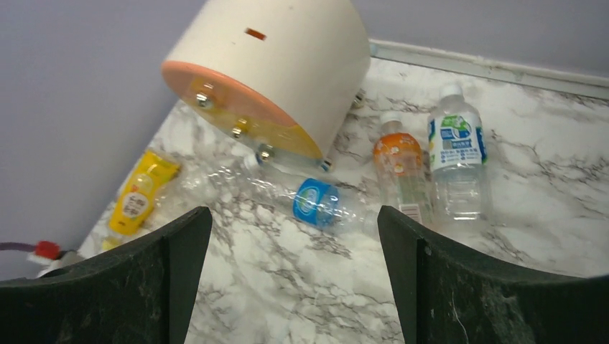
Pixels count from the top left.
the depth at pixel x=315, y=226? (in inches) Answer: Around 18.8 inches.
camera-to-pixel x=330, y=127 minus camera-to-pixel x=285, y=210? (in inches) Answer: Around -4.2 inches.
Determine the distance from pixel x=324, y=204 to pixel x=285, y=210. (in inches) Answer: Around 4.2 inches.
